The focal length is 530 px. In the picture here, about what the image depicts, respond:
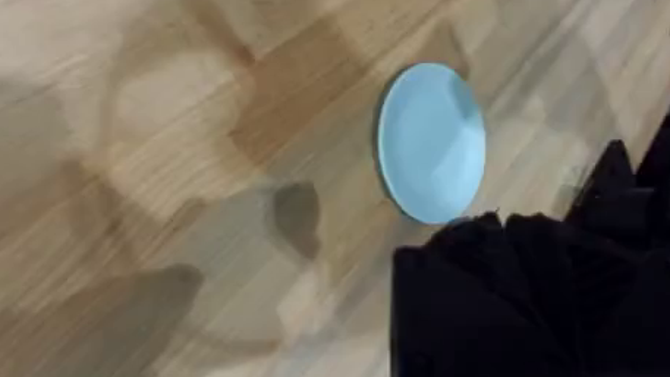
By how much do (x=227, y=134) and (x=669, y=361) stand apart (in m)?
0.23

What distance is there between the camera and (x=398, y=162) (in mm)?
357

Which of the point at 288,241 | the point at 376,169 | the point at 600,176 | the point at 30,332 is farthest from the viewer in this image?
the point at 600,176

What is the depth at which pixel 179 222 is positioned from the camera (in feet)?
0.88

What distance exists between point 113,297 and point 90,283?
0.01 m

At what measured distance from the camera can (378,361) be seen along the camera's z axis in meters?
0.35

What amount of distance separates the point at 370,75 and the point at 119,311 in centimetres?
20.2

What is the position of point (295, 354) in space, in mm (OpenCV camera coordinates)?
(-22, 95, 311)

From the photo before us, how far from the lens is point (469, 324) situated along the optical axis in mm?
134

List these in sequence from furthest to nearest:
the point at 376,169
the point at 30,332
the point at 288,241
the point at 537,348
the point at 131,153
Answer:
the point at 376,169, the point at 288,241, the point at 131,153, the point at 30,332, the point at 537,348

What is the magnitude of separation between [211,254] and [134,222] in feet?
0.14

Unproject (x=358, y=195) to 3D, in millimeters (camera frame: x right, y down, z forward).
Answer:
(15, 5, 342)

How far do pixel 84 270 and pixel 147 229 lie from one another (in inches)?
1.24

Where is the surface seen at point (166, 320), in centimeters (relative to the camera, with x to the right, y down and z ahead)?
(-8.0, 6.3, 26.4)

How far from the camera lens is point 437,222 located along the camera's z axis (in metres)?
0.38

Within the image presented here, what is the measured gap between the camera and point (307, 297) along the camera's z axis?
316 millimetres

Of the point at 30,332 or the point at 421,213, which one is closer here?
the point at 30,332

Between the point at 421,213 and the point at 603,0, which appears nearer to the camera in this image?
the point at 421,213

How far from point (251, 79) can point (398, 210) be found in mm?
135

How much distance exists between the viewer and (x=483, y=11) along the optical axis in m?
0.43

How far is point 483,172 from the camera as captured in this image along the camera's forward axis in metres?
0.42

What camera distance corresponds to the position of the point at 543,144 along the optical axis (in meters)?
0.48

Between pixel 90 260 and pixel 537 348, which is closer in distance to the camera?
pixel 537 348
